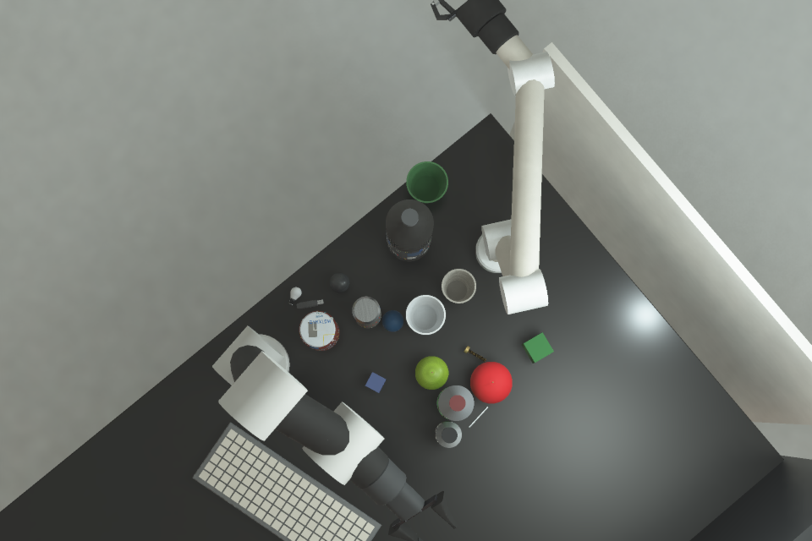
* **Euclidean the jar at <319, 330>–the cup at <425, 314> (feet):** 0.8
* **measured depth of the spot at <427, 264> (feet):** 8.3
* **the ball at <392, 320> distance from lens (feet):** 8.1
* **the keyboard at <279, 493> camera depth (feet):** 8.1
* **the jar at <319, 330> camera depth (feet):** 7.9
* **far object the spot at <438, 237> vs the spot at <282, 418>:** spot at <438, 237>
